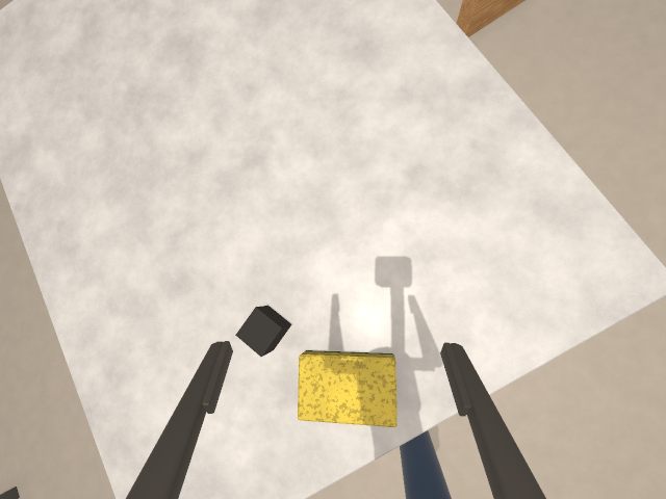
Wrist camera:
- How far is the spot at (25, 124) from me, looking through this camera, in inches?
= 20.2
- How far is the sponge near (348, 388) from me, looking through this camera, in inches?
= 13.5
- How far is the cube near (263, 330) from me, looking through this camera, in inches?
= 14.0
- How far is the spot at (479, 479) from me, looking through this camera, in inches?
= 42.8
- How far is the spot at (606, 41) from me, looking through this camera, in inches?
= 48.5
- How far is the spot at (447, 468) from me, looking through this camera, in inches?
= 43.6
